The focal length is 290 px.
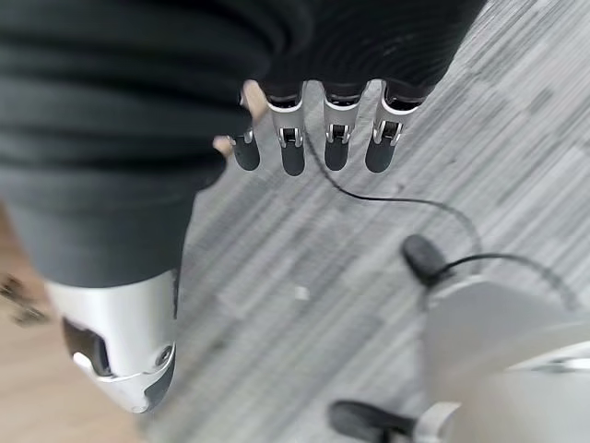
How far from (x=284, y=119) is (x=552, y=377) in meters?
0.23

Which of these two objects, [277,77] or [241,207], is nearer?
[277,77]

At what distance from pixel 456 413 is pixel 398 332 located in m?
0.38

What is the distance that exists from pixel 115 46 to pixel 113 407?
716 millimetres

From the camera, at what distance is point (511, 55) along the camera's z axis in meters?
0.59

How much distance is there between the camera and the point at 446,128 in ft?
1.94

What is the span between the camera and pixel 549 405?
170mm

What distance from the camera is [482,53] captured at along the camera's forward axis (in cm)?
59.5

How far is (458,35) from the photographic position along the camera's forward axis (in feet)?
0.24

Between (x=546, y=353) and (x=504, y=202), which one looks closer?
(x=546, y=353)

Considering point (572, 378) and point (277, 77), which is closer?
point (277, 77)

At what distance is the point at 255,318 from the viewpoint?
0.62 m

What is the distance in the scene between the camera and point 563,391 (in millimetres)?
171

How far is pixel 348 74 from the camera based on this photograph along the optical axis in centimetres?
8.1

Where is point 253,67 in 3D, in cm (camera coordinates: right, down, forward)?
(-0.5, -3.5, 6.1)

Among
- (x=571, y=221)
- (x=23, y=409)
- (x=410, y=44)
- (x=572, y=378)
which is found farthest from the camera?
(x=571, y=221)

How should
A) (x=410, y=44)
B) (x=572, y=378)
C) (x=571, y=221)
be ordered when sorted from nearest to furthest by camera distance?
(x=410, y=44) < (x=572, y=378) < (x=571, y=221)

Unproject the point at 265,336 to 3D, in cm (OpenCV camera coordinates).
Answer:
(-3.0, 21.4, 61.8)

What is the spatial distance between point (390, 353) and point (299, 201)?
359 mm

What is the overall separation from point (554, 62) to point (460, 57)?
18.3 cm

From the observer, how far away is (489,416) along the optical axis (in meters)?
0.19

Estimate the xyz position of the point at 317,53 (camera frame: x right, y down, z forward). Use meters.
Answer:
(0.009, -0.045, 0.072)

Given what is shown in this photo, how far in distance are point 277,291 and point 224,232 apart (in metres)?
0.18
